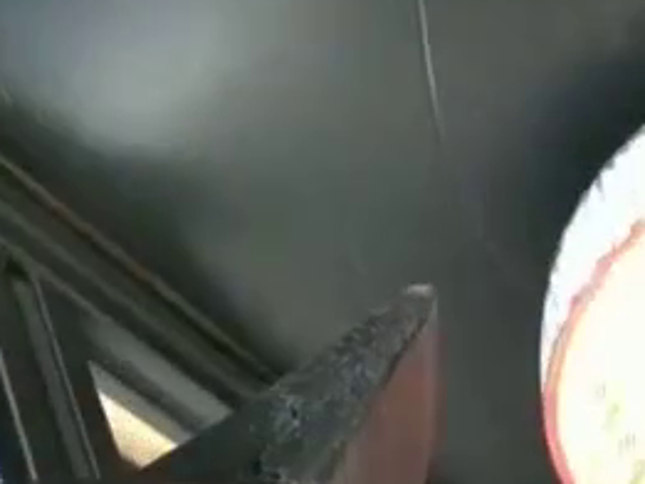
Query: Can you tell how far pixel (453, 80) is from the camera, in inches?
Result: 7.0 inches
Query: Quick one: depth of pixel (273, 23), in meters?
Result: 0.176 meters
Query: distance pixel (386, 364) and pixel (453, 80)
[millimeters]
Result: 109 millimeters
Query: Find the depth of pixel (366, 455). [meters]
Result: 0.071 meters
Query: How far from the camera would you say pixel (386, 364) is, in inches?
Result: 3.2 inches
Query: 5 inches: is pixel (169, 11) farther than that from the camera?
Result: Yes
